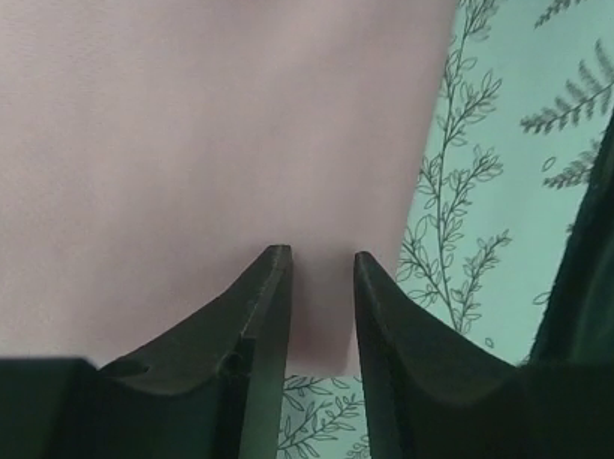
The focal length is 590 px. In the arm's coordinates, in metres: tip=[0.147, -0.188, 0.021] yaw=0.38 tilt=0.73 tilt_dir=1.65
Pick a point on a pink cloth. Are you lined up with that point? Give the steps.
Pink cloth: pixel (150, 51)
Spot straight below the gripper: (308, 251)
Error right in the picture: about -0.038 m
Error up in the picture: about 0.052 m
Picture right, in the arm's axes = (cos(yaw), sin(yaw)) = (cos(0.38), sin(0.38)) = (0.929, 0.371)
Picture up, in the arm's axes = (-sin(yaw), cos(yaw)) = (-0.371, 0.929)
Move = error right * picture right + error up * picture up = -0.038 * (0.929, 0.371) + 0.052 * (-0.371, 0.929) = (-0.055, 0.034) m
Goal = tip + move = (0.147, -0.188) + (-0.055, 0.034) = (0.092, -0.154) m
Length of the move = sqrt((-0.055)^2 + 0.034^2) = 0.065 m
Lined up (within 0.02 m)? 0.065 >= 0.02, so no
